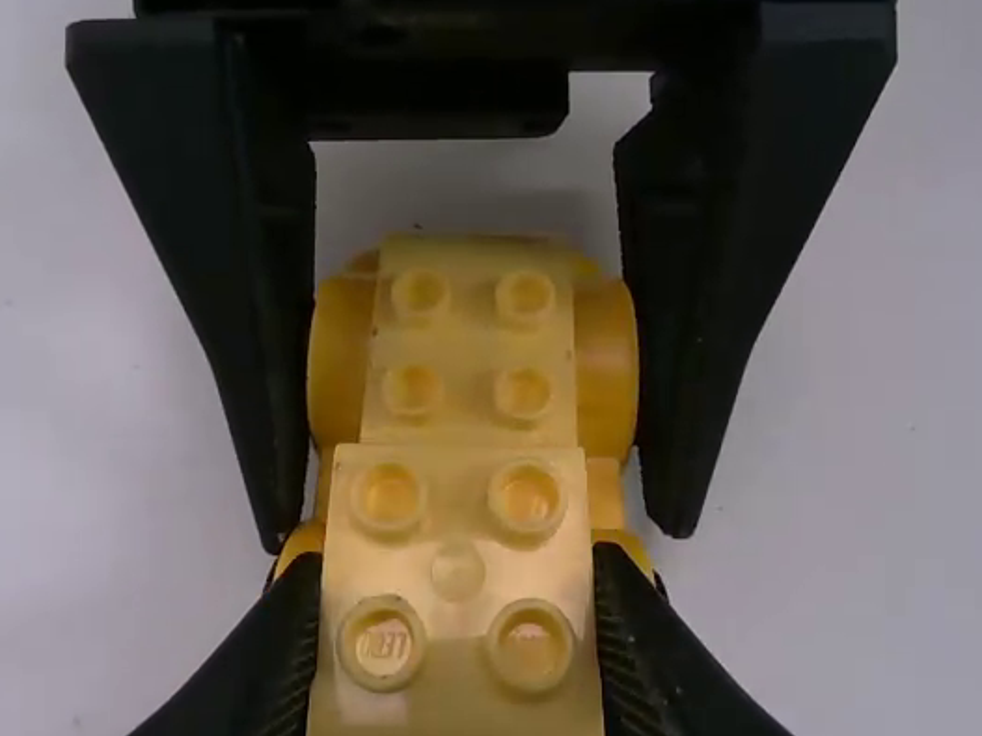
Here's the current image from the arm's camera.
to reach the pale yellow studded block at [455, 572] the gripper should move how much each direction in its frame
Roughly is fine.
It needs 0 millimeters left, 11 millimeters up and 7 millimeters back.
